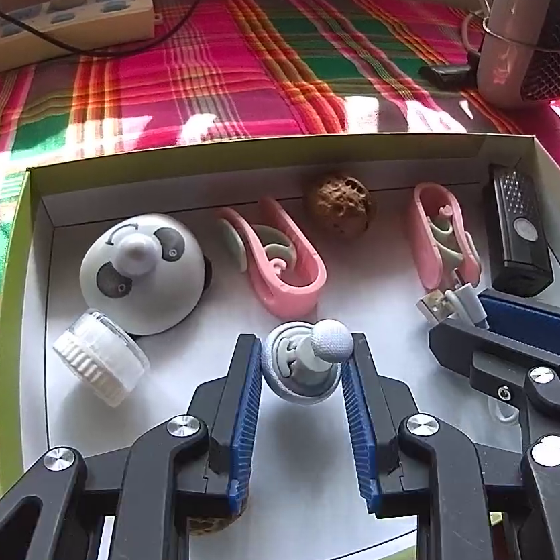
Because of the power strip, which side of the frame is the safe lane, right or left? right
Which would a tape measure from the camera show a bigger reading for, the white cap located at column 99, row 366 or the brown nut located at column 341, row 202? the brown nut
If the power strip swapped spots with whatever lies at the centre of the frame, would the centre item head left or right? left
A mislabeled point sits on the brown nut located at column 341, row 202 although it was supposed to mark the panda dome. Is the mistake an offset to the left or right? right
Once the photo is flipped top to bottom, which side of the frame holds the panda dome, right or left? left
